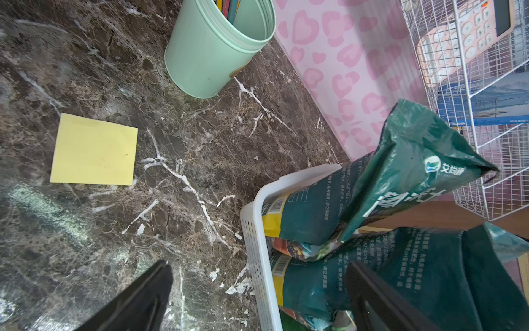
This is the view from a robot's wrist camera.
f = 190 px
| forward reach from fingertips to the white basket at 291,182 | 19.1cm |
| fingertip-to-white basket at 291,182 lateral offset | right 5.2cm |
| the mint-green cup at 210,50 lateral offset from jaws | left 6.1cm |
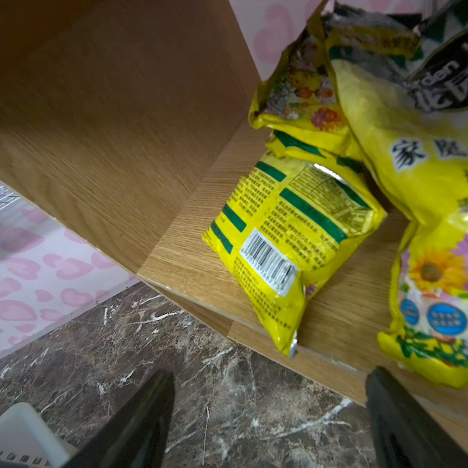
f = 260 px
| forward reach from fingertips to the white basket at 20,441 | 10.5cm |
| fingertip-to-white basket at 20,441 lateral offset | left 28.3cm |
